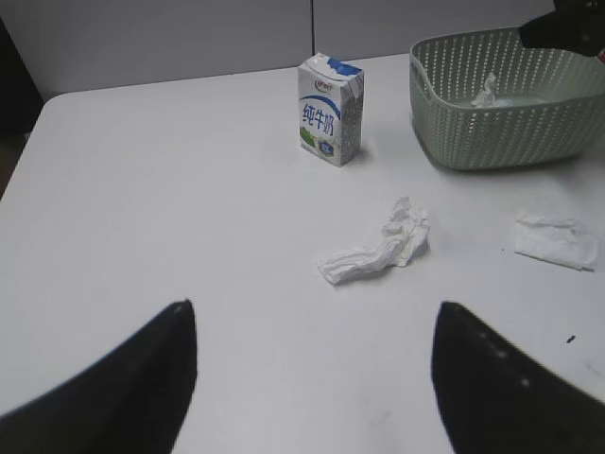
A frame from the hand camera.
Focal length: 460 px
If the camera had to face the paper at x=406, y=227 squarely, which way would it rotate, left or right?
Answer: Right
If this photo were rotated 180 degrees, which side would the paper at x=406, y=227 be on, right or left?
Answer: Left
